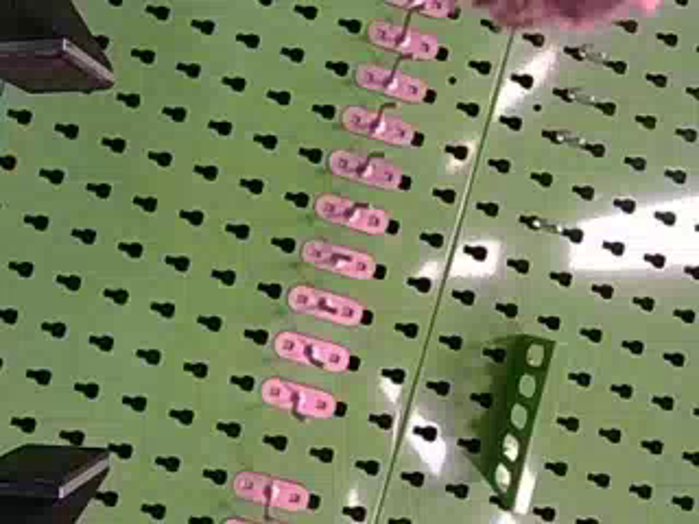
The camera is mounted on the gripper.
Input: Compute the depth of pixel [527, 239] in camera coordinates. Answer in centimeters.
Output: about 49.0 centimeters
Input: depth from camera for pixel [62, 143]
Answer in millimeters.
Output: about 459 millimeters
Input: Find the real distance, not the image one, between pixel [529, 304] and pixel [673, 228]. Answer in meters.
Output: about 0.177 meters
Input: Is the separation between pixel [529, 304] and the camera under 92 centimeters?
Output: yes
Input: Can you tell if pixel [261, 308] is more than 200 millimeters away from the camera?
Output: yes
